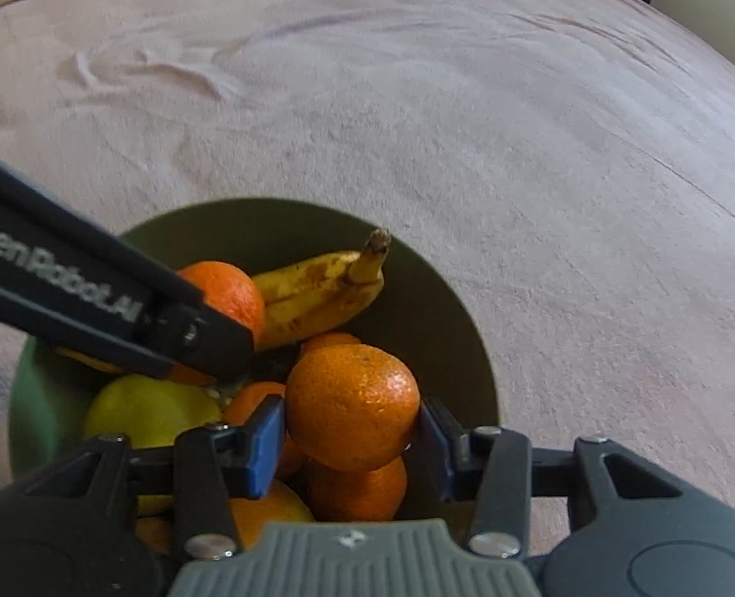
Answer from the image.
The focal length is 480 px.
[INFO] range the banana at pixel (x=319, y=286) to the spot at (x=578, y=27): 81.9 cm
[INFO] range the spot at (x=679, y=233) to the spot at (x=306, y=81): 39.4 cm
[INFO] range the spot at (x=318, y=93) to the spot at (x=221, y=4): 28.3 cm
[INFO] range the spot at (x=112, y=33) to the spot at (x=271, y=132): 31.2 cm
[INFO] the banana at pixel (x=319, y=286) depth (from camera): 21.1 cm
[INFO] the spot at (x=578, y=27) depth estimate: 72.5 cm
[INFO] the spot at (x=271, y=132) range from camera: 37.8 cm
